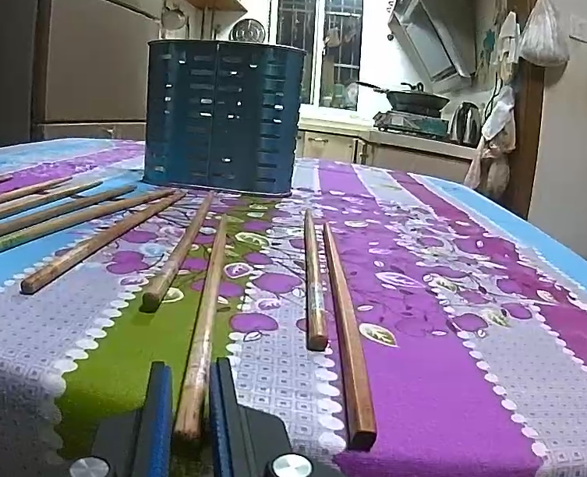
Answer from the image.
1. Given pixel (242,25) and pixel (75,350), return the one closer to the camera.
pixel (75,350)
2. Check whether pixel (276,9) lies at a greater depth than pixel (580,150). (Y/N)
Y
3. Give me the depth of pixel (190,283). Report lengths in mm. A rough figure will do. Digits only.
212
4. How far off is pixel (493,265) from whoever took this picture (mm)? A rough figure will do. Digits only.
318
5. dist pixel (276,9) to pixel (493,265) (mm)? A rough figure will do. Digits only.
3740
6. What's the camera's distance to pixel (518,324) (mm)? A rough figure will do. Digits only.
215
